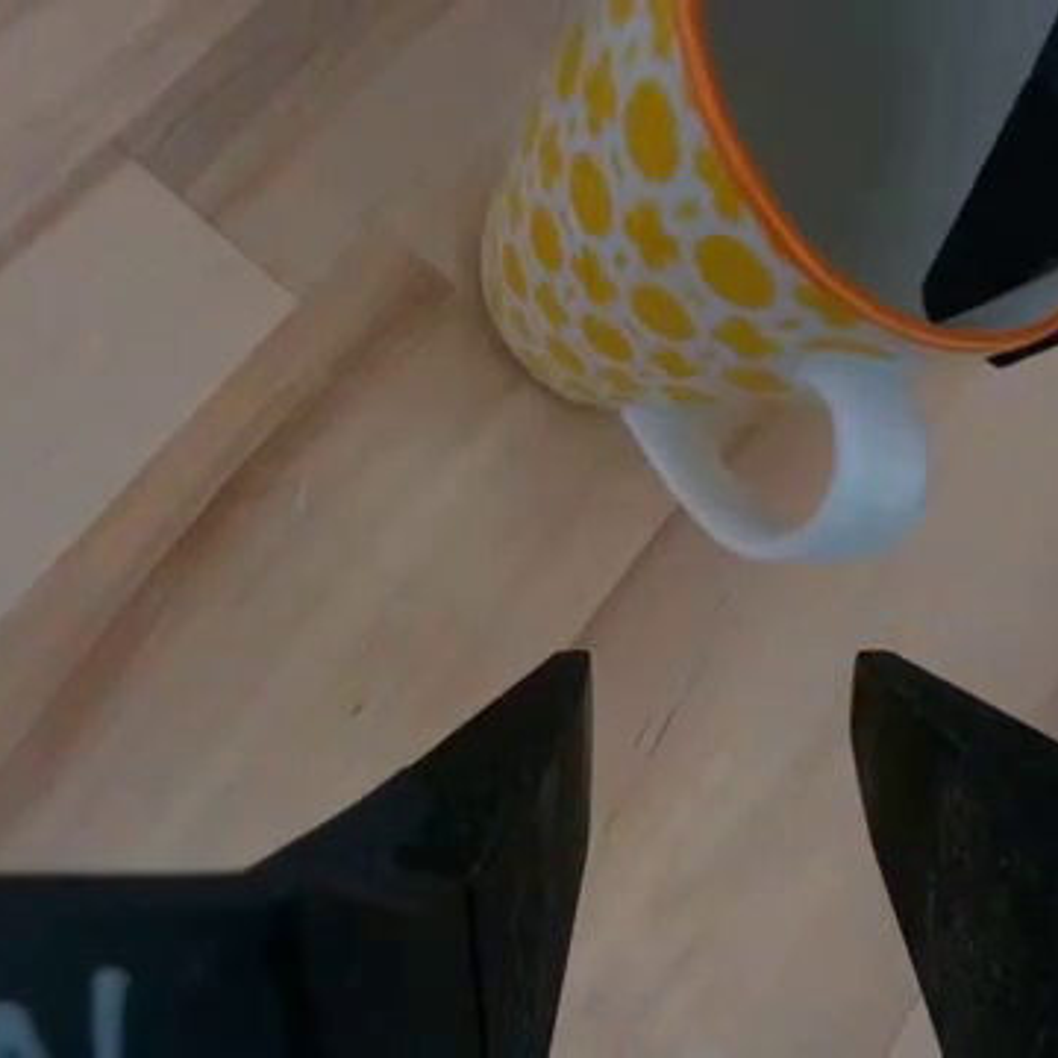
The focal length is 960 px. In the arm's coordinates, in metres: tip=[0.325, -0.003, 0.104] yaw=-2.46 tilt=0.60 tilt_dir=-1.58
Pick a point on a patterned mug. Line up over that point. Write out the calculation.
Patterned mug: at (659, 207)
Where the gripper would land: (490, 673)
Gap right in the image ≈ -0.003 m
Gap up in the image ≈ 0.067 m
Image right, in the arm's axes = (cos(yaw), sin(yaw)) = (cos(-2.46), sin(-2.46)) = (-0.777, -0.630)
Image up, in the arm's axes = (-sin(yaw), cos(yaw)) = (0.630, -0.777)
Move = gap right * image right + gap up * image up = -0.003 * (-0.777, -0.630) + 0.067 * (0.630, -0.777) = (0.045, -0.050) m
Goal = tip + move = (0.325, -0.003) + (0.045, -0.050) = (0.370, -0.053) m
Distance to move = sqrt(0.045^2 + (-0.050)^2) = 0.067 m
Lined up already (within 0.02 m)? 0.067 >= 0.02, so no
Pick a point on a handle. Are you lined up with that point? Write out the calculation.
Handle: at (868, 512)
Where the gripper would land: (490, 673)
Gap right in the image ≈ 0.031 m
Gap up in the image ≈ 0.026 m
Image right, in the arm's axes = (cos(yaw), sin(yaw)) = (cos(-2.46), sin(-2.46)) = (-0.777, -0.630)
Image up, in the arm's axes = (-sin(yaw), cos(yaw)) = (0.630, -0.777)
Move = gap right * image right + gap up * image up = 0.031 * (-0.777, -0.630) + 0.026 * (0.630, -0.777) = (-0.008, -0.040) m
Goal = tip + move = (0.325, -0.003) + (-0.008, -0.040) = (0.317, -0.043) m
Distance to move = sqrt((-0.008)^2 + (-0.040)^2) = 0.041 m
Lined up (within 0.02 m)? 0.041 >= 0.02, so no
